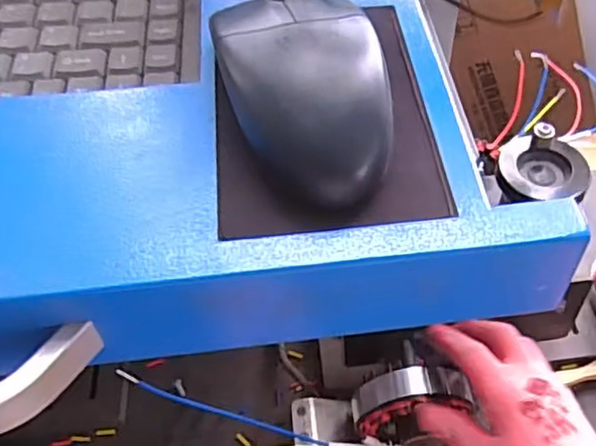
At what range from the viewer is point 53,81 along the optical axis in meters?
0.305

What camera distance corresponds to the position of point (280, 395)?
56.5 centimetres

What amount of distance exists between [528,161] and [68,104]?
0.954ft

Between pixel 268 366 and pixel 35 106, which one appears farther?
pixel 268 366

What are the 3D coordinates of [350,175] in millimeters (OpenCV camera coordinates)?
(19, -16, 222)

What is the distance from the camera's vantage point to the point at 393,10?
0.971ft

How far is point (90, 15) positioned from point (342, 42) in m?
0.161

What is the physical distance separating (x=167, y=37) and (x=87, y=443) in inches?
14.69

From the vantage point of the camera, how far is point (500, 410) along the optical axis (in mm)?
374

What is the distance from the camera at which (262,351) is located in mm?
595

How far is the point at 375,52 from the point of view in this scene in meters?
0.236

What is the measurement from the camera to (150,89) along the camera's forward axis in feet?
0.989

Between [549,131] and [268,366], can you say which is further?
[268,366]

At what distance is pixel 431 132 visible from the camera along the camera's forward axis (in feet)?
0.807

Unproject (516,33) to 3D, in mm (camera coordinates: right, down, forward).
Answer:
(445, -384, 1289)

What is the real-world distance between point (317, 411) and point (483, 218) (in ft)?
1.037

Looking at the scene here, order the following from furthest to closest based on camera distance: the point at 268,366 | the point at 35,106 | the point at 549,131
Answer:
the point at 268,366
the point at 549,131
the point at 35,106

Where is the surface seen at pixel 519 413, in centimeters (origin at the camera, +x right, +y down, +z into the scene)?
(12.9, 11.1, 36.6)

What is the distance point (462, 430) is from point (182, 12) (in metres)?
0.287

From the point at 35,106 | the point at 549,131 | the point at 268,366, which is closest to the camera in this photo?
the point at 35,106

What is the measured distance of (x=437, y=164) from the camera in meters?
0.235

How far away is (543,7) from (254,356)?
0.382m
